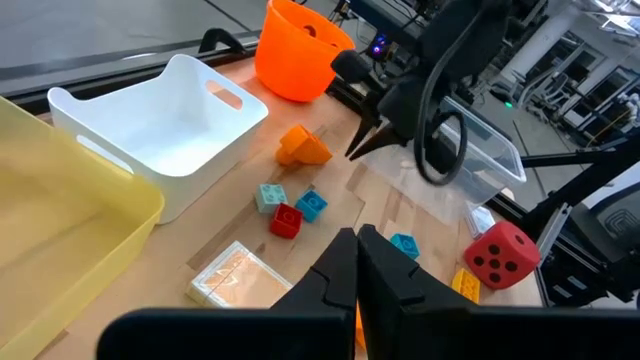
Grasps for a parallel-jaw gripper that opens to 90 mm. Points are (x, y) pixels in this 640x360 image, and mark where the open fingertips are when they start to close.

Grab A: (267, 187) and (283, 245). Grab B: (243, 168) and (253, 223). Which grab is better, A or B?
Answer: A

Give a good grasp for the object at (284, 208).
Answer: [[243, 211], [292, 193]]

